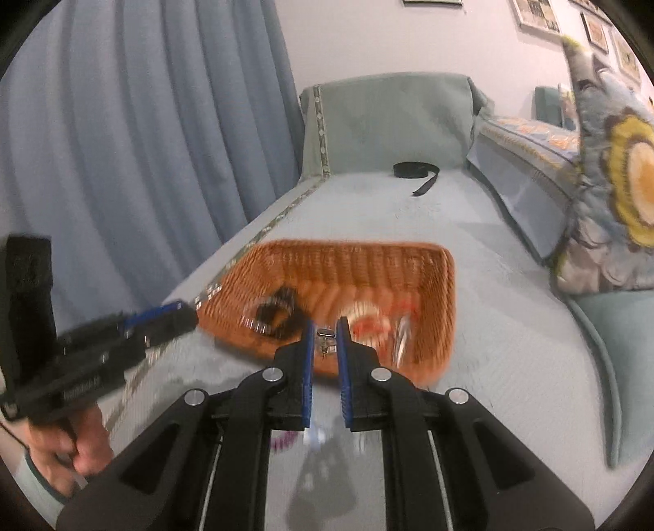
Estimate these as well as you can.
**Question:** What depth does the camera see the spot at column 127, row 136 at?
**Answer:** 15.0 inches

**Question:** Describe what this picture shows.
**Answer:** A black two-jawed gripper reaches toward an orange-brown woven basket of small items on a pale covered seat, with cushions on the right and a blue curtain on the left.

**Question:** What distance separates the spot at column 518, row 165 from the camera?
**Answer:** 17.9 inches

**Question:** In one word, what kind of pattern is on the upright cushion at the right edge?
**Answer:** Floral

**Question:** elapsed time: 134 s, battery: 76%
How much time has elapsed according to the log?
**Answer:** The elapsed time is 134 seconds.

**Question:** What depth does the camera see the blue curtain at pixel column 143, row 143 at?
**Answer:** 18.4 inches

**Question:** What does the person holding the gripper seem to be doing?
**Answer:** They seem to be using the gripper to pick up or place a small item at the basket.

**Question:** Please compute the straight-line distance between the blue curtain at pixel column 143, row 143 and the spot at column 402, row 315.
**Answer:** 27.5 inches

